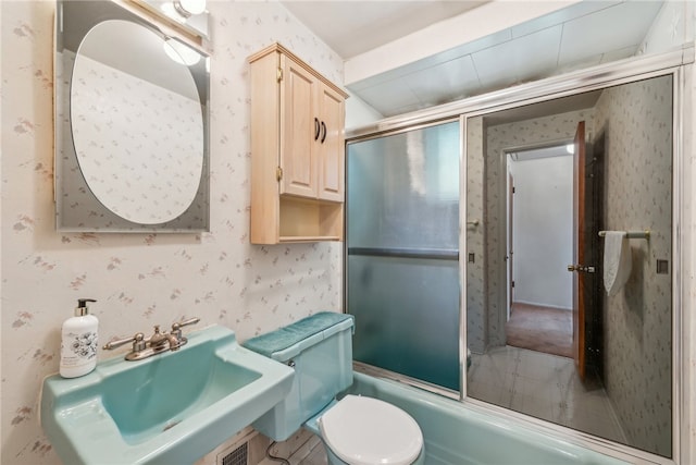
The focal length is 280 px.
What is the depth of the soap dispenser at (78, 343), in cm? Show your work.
Endpoints: (82, 298), (77, 377)
True size ≈ 22.5 cm
Size in pixels = √((82 − 77)² + (377 − 298)²) = 79 px
Distance from the camera = focal length × true size ÷ size in pixels = 280 × 22.5 ÷ 79 = 79.7 cm
